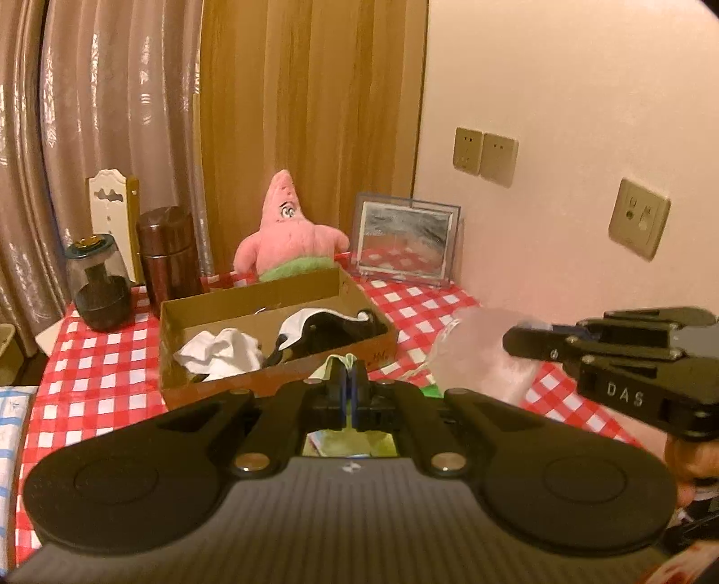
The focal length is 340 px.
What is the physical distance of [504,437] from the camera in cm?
6.4

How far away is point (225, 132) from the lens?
577 mm

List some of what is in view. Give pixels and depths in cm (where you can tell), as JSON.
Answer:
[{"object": "pink star plush", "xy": [288, 229], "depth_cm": 60.1}, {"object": "light green cloth", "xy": [323, 370]}, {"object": "red-checked cloth", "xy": [104, 360], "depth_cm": 44.1}, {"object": "white cloth", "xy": [220, 355], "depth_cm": 41.8}, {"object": "open cardboard box", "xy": [252, 301], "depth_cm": 57.6}, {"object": "glass jar", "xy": [97, 283]}]

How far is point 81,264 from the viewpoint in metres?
0.43

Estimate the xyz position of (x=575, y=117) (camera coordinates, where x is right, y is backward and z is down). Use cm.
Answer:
(33.9, -37.4, -25.2)

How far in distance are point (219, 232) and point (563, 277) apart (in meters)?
0.67

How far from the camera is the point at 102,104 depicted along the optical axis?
952mm

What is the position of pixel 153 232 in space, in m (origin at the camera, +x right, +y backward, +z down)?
(-0.324, -0.476, -0.085)

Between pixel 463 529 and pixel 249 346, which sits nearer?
pixel 463 529

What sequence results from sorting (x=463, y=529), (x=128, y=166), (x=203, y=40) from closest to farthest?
(x=463, y=529) < (x=203, y=40) < (x=128, y=166)

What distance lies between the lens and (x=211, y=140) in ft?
1.88

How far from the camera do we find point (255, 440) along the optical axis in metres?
0.07

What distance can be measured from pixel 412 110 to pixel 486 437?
792 millimetres

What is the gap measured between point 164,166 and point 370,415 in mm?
1485

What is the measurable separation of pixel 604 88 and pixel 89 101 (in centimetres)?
164.8

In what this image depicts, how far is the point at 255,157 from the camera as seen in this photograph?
2.059 ft

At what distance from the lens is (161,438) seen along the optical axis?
0.200 ft

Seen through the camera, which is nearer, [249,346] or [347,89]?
[249,346]
